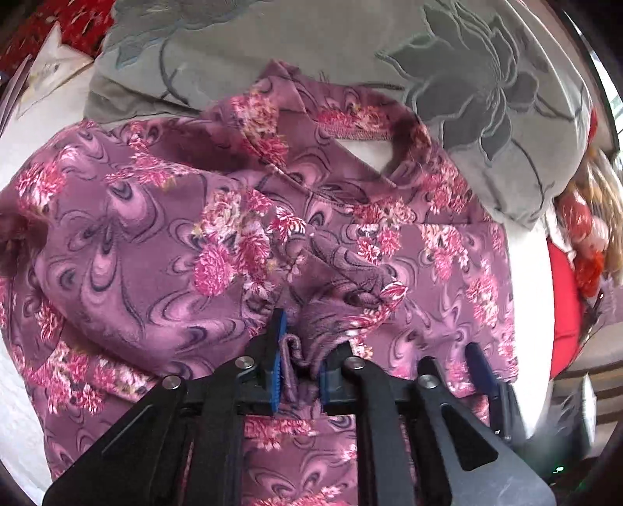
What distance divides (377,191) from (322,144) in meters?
0.049

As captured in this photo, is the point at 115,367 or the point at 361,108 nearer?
the point at 115,367

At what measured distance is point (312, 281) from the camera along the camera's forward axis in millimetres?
111

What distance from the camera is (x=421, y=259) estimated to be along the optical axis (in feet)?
0.534

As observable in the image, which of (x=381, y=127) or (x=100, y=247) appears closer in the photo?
(x=100, y=247)

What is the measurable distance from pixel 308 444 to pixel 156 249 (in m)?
0.135

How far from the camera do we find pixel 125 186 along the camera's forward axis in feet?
0.307

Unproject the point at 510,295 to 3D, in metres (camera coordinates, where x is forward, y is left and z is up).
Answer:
(0.186, -0.222, -0.043)

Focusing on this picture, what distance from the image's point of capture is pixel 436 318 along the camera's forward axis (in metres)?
0.147

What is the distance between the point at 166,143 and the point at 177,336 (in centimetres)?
11.4

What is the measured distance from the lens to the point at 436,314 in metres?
0.149

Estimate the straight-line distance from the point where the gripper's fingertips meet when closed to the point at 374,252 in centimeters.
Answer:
6.3

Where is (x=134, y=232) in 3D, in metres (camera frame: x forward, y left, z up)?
(0.096, 0.083, 0.011)

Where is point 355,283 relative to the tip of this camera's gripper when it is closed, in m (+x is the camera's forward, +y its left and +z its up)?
(-0.022, -0.024, 0.022)

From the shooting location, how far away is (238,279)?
0.112m

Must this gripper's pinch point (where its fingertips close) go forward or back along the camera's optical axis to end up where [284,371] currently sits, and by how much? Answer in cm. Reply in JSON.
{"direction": "back", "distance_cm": 4.6}

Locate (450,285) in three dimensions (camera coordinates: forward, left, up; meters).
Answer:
(0.164, -0.114, -0.024)

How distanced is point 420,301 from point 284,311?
0.097m

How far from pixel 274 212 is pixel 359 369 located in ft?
0.273

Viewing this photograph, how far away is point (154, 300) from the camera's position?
0.093 metres

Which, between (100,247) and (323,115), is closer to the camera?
(100,247)

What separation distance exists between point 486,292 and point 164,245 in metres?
0.249

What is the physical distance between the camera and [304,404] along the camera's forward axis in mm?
91

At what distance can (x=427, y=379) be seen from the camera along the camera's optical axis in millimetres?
63

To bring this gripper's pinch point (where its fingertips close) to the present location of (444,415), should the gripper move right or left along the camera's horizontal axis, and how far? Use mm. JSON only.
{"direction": "right", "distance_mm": 41}
